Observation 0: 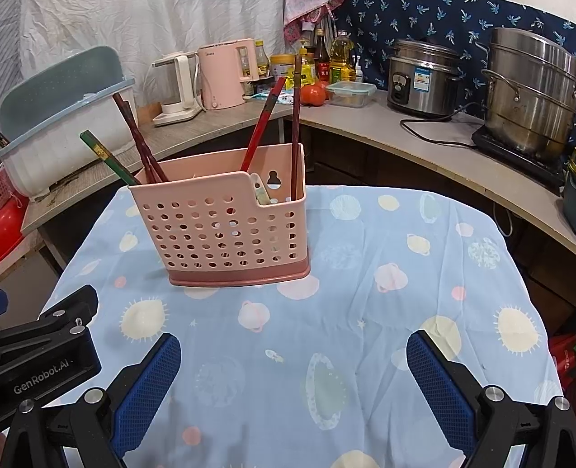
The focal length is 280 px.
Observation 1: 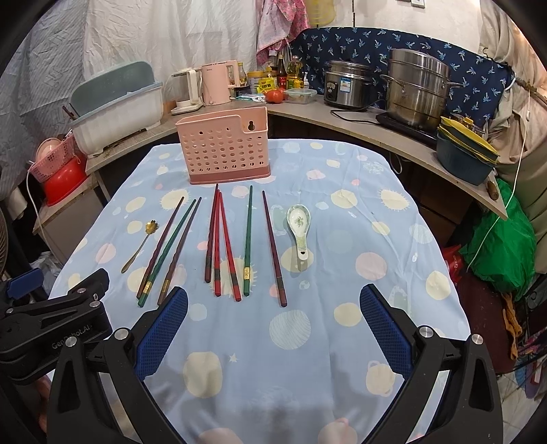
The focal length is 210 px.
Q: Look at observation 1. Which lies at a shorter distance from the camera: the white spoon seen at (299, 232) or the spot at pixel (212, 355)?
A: The spot at pixel (212, 355) is closest.
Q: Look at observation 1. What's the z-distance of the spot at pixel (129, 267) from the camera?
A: 28.1cm from the camera.
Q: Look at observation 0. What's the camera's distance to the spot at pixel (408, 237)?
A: Around 36.8cm.
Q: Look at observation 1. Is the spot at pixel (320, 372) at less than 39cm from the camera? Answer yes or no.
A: yes
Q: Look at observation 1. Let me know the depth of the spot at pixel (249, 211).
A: About 36.9cm.
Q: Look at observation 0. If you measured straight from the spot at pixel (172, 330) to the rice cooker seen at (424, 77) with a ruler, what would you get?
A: Roughly 91.3cm in a straight line.
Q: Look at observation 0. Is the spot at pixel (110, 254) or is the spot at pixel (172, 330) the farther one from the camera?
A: The spot at pixel (110, 254) is the farther one.
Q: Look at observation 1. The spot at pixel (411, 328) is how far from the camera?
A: 6.8cm from the camera.
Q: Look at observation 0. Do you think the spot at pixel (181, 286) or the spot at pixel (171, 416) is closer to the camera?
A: The spot at pixel (171, 416) is closest.
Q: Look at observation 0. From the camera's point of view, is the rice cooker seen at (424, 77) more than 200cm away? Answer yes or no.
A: no
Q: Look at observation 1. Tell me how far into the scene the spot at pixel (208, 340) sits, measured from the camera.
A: Depth: 20.8cm.
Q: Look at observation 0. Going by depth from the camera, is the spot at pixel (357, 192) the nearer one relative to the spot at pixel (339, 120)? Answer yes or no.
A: yes
